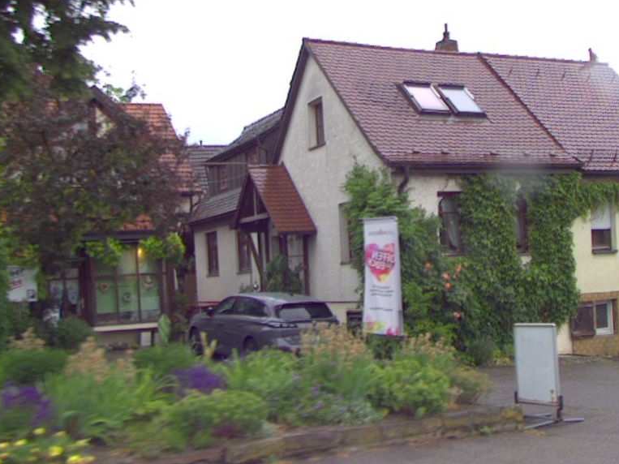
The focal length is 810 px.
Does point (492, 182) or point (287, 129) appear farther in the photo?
point (287, 129)

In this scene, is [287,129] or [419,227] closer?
[419,227]

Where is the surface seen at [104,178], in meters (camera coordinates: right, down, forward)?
(-3.26, -0.82, 12.79)

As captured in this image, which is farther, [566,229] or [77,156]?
[566,229]

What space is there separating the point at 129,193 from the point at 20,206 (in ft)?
6.52

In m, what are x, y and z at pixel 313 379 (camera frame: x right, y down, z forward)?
(0.04, 1.36, 7.62)

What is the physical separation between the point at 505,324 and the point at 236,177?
11159 mm

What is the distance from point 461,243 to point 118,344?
8.74 meters

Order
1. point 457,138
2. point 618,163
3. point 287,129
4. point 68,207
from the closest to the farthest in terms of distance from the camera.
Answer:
1. point 68,207
2. point 457,138
3. point 618,163
4. point 287,129

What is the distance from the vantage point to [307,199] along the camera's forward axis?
20131 millimetres

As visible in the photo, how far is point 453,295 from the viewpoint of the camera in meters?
16.2

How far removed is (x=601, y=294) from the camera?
18556 mm

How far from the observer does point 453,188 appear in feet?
56.4

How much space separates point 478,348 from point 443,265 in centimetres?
179

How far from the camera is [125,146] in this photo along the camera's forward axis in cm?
1364

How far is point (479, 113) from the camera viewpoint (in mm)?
19044

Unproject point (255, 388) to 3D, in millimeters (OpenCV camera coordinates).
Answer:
(-494, 1402, 7401)

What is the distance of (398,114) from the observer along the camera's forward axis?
58.9ft

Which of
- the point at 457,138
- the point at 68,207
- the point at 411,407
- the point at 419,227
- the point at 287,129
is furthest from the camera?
the point at 287,129

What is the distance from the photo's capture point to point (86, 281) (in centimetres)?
2044

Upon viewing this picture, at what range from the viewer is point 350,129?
18.0 meters

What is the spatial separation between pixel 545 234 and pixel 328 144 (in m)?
5.27

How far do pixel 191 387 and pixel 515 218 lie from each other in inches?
485
